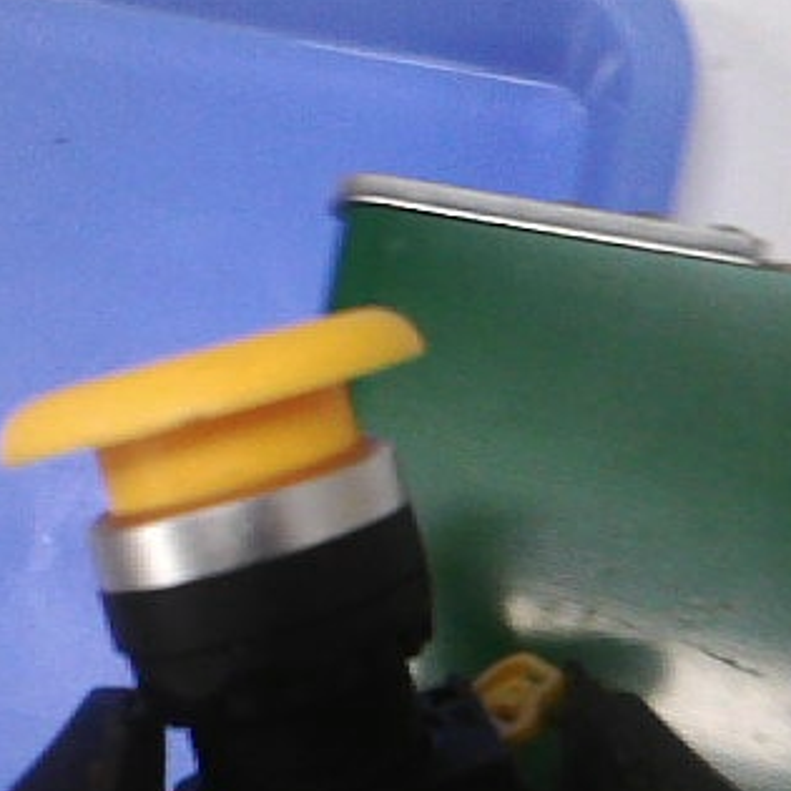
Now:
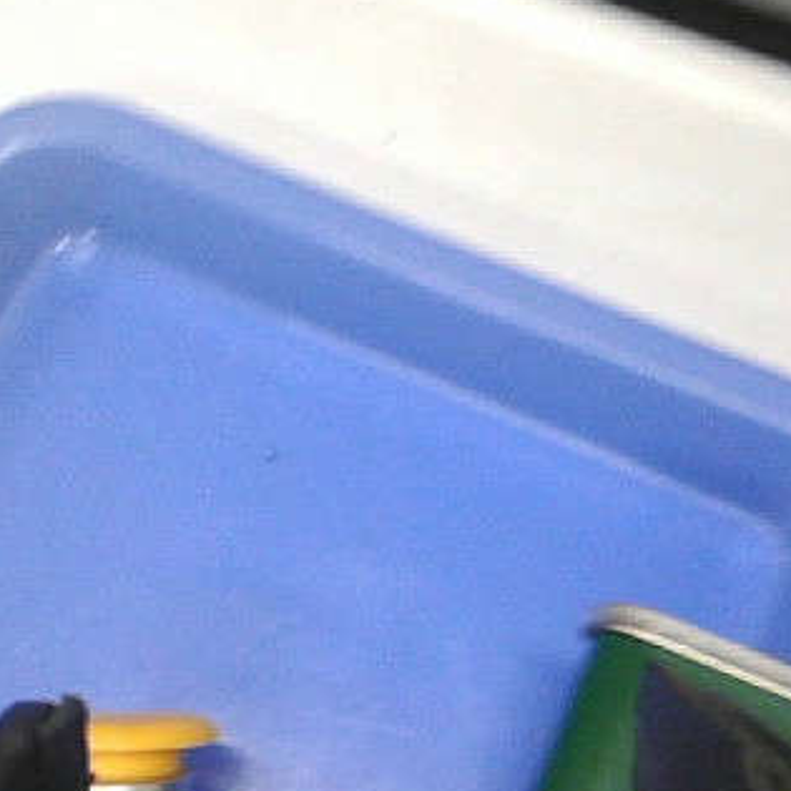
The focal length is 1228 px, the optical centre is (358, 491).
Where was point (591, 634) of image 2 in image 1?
[339, 210]
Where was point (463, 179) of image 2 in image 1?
out of view
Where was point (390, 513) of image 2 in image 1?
[192, 166]
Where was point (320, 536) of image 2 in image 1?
[130, 205]
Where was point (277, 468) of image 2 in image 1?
[76, 149]
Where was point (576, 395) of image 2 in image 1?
out of view
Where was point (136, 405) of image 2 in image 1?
out of view
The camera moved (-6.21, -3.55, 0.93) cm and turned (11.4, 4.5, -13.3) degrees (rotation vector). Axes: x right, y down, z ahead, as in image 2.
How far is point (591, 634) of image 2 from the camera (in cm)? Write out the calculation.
Same point in image 1: (339, 210)
Lens distortion: small
Without the rotation = (339, 210) rotated by (-11.4, -4.5, 13.3) degrees = (280, 449)
Parallax in x = 280 - 591 = -311 px
Pixels from centre = 280 - 358 = -78 px
Depth = (focal length · move right - pixels from centre · move ahead) / parallax = (1228 · (-6.21) - (-78) · 0.93) / (-311) = (-7625.88 - (-72.54)) / (-311) = -7553.34 / (-311) = 24.3 cm
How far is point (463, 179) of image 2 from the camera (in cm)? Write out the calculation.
Same point in image 1: out of view, so can't triangulate
Estimated depth ≈ 34.1 cm
